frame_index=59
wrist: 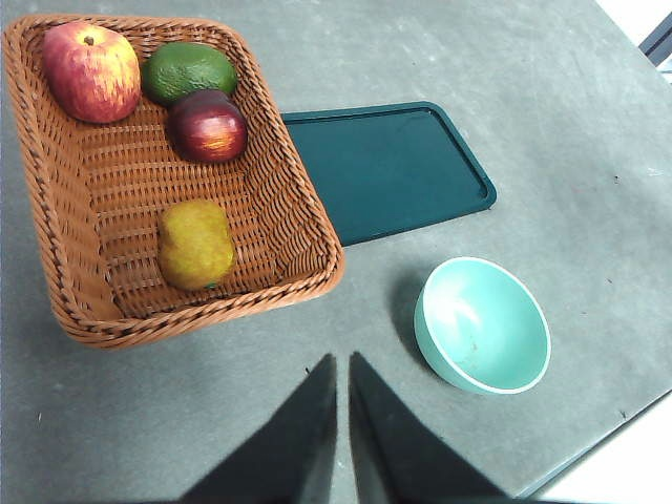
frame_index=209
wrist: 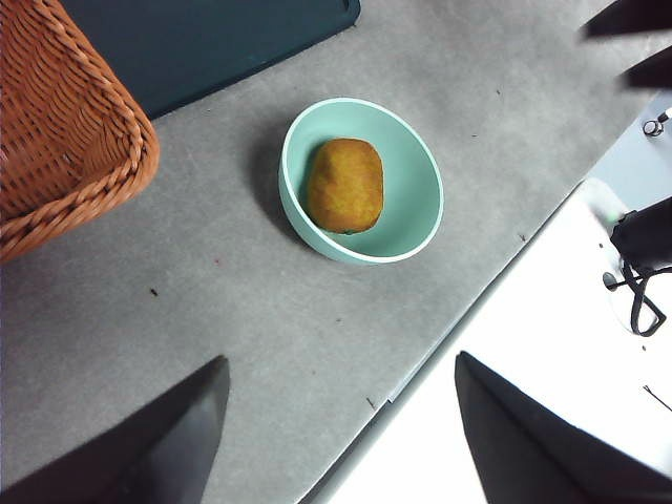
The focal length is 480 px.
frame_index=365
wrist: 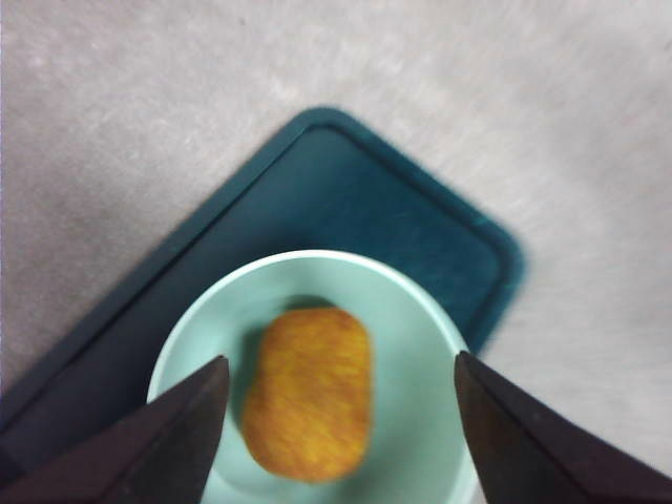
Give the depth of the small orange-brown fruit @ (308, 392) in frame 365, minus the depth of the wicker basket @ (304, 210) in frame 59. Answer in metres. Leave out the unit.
-0.196
